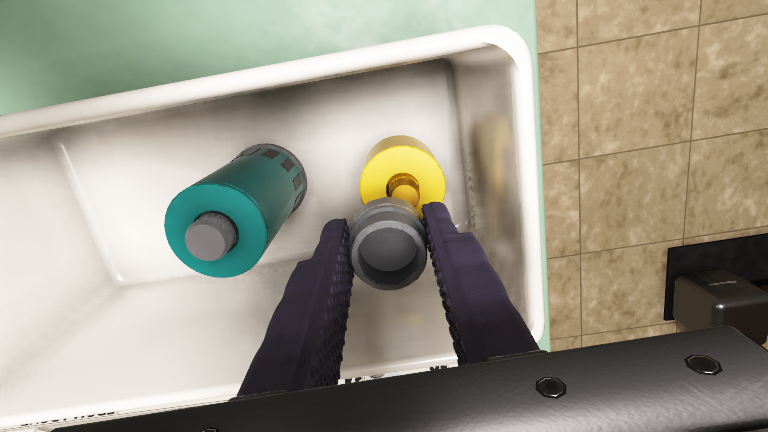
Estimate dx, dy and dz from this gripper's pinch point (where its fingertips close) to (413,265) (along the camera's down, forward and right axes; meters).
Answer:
(0.014, -0.018, 0.012)

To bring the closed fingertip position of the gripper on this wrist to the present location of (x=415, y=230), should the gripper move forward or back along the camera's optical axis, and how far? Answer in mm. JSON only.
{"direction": "back", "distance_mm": 30}

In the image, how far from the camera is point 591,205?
4.022 ft

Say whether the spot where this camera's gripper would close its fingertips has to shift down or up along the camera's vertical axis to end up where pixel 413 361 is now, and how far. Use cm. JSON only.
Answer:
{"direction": "down", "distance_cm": 6.7}

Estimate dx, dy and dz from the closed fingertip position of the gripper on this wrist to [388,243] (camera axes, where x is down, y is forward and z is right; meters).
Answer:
(0.004, -0.014, 0.000)

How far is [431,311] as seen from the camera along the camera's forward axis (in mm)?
253

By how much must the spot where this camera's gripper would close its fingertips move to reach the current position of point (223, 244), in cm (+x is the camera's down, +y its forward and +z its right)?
(0.7, 1.5, -8.9)

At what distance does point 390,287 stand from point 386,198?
0.141ft

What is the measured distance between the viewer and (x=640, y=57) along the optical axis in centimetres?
109.1

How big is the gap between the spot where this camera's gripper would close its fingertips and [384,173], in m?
0.058

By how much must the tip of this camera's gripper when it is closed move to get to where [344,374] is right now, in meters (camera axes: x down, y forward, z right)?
(0.075, 0.009, -0.023)

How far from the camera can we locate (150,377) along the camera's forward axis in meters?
0.239

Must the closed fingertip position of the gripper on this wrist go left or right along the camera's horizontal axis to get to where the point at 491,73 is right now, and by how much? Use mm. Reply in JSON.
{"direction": "right", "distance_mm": 51}

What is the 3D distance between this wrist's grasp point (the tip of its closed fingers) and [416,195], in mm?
40

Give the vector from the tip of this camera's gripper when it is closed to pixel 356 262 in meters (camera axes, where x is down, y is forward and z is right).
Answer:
(0.012, -0.026, -0.014)

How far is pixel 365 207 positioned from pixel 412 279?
41 mm

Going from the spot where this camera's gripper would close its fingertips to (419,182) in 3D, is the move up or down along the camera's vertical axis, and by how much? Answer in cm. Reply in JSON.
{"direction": "up", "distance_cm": 2.9}

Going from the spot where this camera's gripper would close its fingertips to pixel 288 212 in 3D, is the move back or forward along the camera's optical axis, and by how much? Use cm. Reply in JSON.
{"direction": "forward", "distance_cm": 8.8}

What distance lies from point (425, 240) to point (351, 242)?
0.114ft

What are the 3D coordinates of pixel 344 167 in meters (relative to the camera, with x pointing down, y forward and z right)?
(-0.040, 0.344, -0.033)
